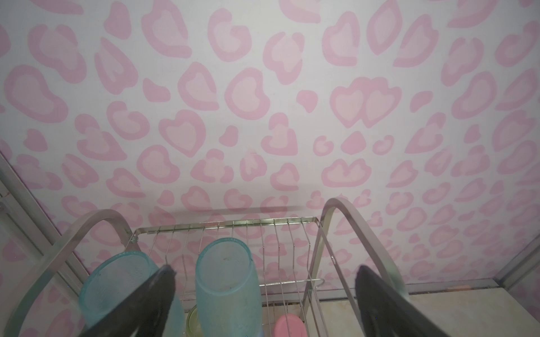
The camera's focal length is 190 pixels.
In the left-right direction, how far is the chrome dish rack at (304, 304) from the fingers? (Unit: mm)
right: 102
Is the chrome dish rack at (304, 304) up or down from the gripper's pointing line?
down
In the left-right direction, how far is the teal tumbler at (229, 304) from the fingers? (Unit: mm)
left: 30
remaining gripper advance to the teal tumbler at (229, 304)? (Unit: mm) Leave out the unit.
46
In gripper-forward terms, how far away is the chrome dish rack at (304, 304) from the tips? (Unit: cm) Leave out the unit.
19.7
